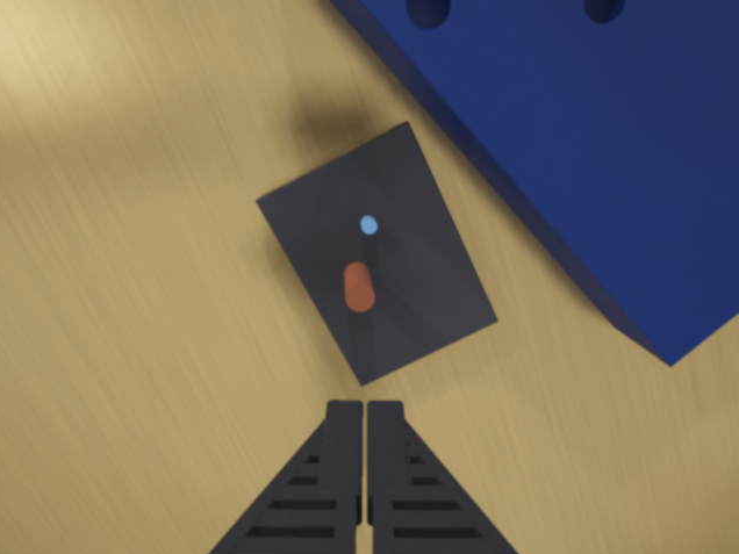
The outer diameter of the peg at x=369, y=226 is 0.2in.
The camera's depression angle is 73 degrees.
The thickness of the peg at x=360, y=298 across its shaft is 0.3in.
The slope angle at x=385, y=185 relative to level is 0 degrees.
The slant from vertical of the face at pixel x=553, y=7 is 90 degrees.
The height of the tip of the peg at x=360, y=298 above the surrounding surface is 0.9in.
